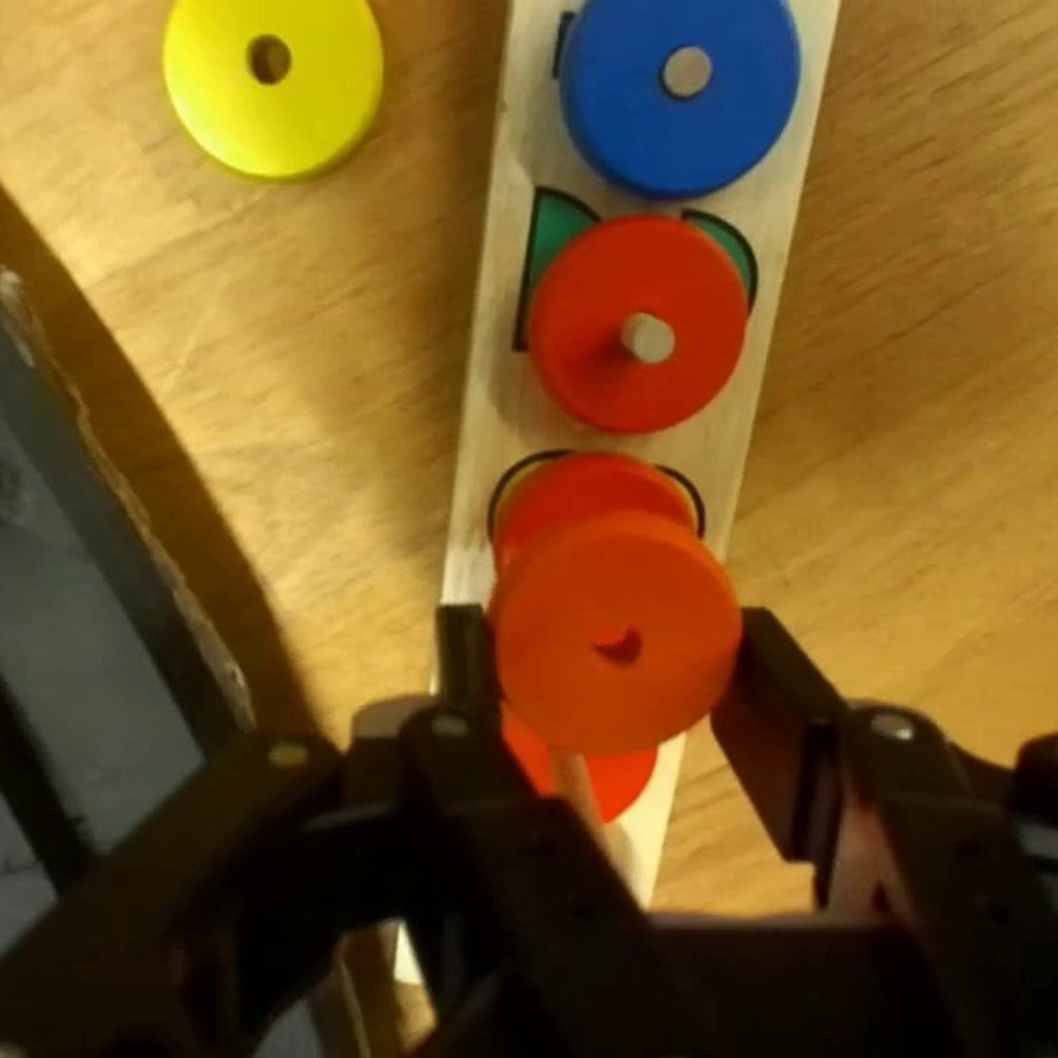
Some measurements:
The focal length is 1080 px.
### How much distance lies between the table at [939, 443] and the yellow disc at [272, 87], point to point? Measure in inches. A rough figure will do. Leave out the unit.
6

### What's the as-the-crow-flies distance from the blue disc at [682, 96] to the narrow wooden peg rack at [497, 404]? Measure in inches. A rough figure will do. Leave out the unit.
2

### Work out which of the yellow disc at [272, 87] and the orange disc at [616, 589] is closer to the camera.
orange disc

